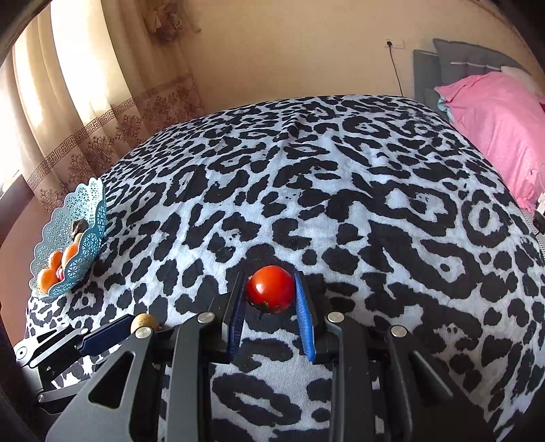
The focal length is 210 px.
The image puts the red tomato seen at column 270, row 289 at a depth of 10.8 centimeters.
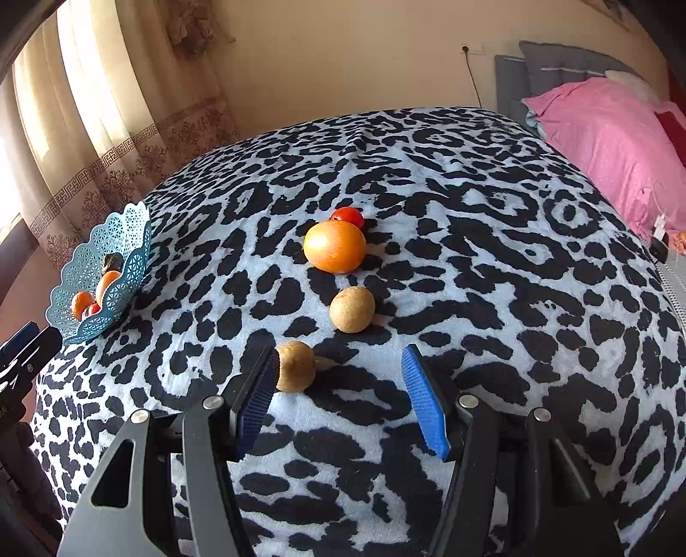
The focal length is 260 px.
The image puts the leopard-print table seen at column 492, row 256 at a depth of 16.8 centimeters.
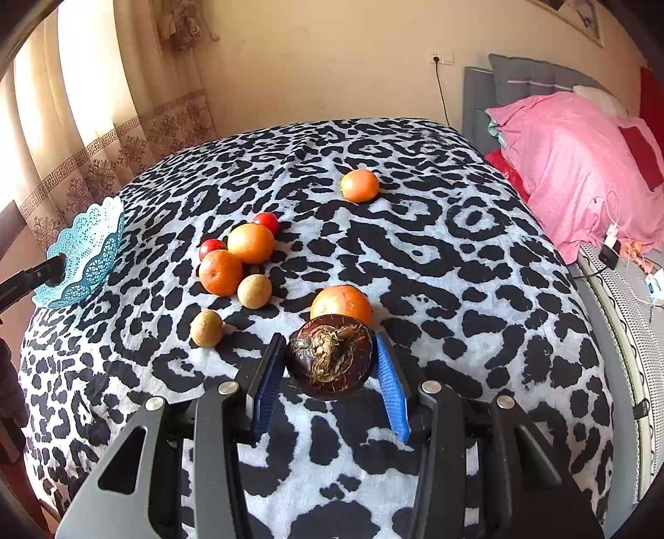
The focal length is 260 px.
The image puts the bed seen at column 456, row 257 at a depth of 20.6 centimeters.
